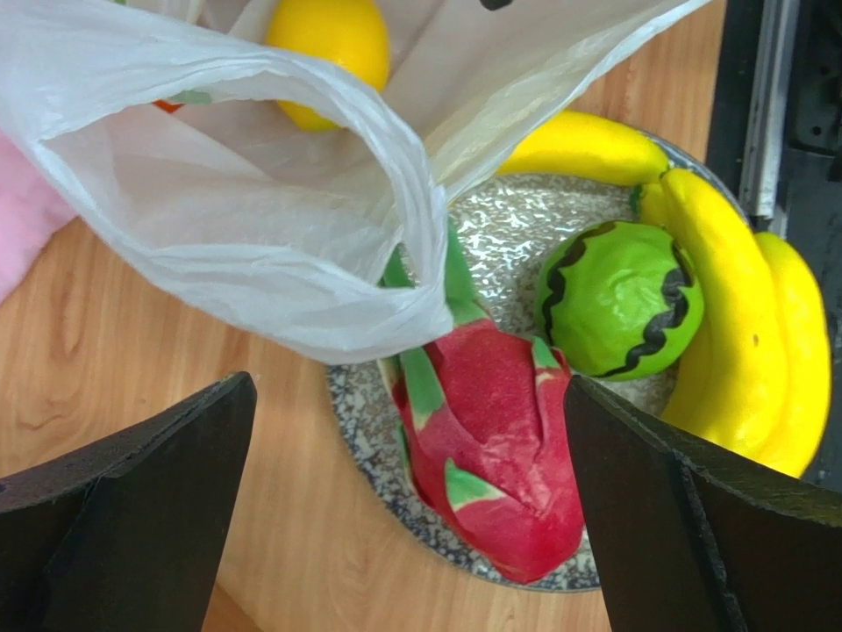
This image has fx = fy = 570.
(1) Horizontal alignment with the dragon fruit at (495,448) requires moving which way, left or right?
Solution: right
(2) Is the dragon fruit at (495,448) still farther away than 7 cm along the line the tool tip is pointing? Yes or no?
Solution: No
